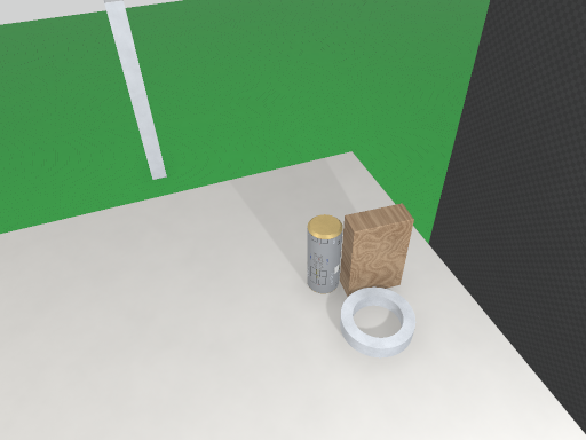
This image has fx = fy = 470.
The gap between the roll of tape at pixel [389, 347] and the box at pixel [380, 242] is 0.6 cm.
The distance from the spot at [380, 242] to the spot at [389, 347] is 15.1 cm.
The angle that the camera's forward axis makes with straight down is 47°.
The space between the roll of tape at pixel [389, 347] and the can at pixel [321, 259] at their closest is 3.4 cm.
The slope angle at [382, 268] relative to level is 90°.
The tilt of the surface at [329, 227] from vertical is 90°.
